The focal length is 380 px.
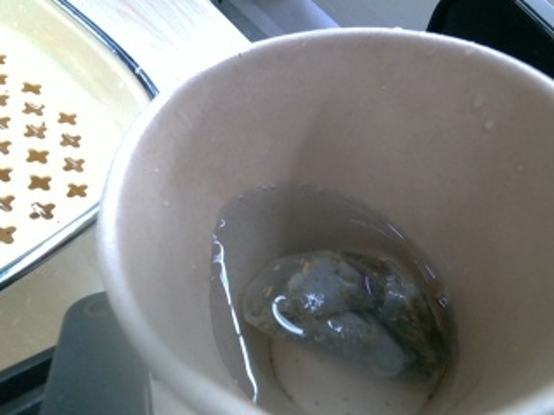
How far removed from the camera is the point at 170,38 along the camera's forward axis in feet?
1.19

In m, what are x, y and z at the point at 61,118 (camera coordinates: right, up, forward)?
(-0.082, 0.034, 0.149)

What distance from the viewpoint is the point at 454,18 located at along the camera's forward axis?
0.77 metres

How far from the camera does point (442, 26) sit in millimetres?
803

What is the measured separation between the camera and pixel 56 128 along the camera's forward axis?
0.14m

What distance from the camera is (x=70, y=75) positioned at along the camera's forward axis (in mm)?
156

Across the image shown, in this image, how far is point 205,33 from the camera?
1.281 feet

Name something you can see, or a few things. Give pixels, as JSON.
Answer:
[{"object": "cup", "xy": [369, 113]}, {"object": "wet tea bag", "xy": [343, 306]}]

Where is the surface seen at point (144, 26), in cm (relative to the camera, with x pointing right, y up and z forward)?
(-12.3, 16.9, 35.9)

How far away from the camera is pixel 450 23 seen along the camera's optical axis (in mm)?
778

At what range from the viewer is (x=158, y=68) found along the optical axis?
0.33 metres

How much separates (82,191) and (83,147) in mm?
19
